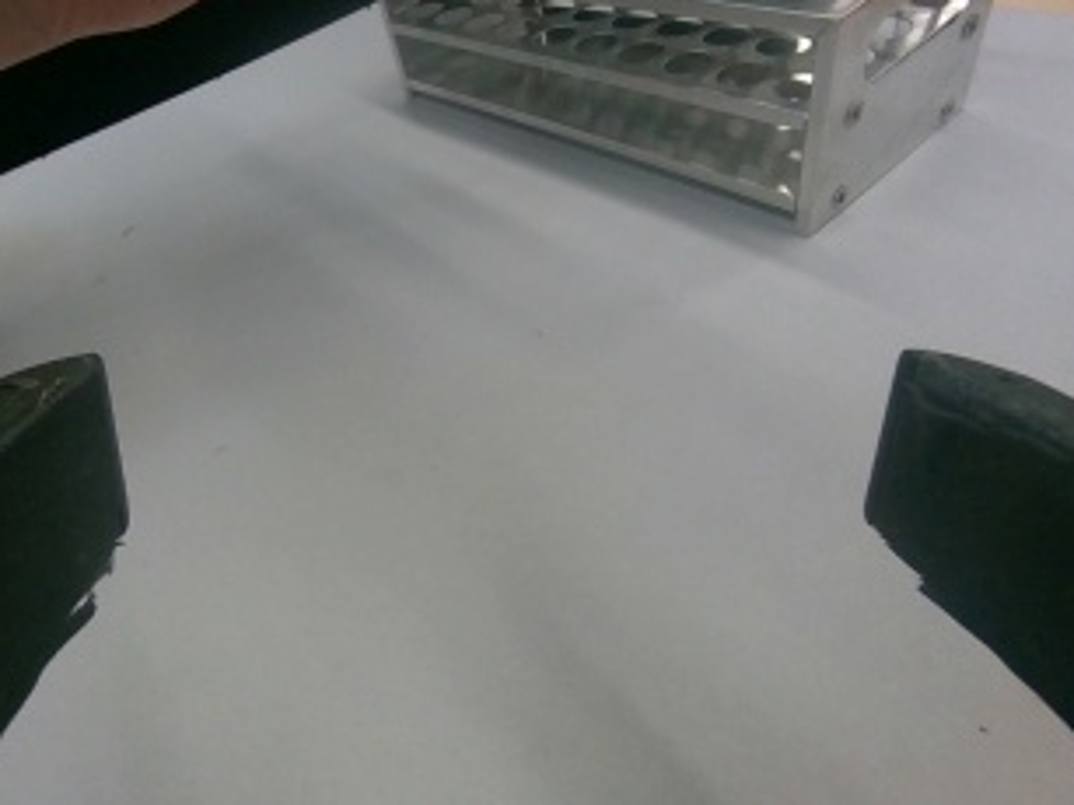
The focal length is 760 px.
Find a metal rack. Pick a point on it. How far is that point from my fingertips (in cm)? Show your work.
Where the fingertips would meet: at (499, 428), depth ≈ 11.2 cm
Metal rack: at (757, 78), depth ≈ 25.1 cm
Forward = object depth - fingertip depth = 25.1 - 11.2 = 13.9 cm
Right of the fingertips ≈ 9.7 cm
Down from the fingertips ≈ -10.8 cm
Straight-line distance = sqrt(forward^2 + right^2 + down^2) = sqrt(13.9^2 + 9.7^2 + (-10.8)^2) = 20.1 cm
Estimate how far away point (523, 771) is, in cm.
15.9
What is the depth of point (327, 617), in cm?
19.7
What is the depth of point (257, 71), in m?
0.50
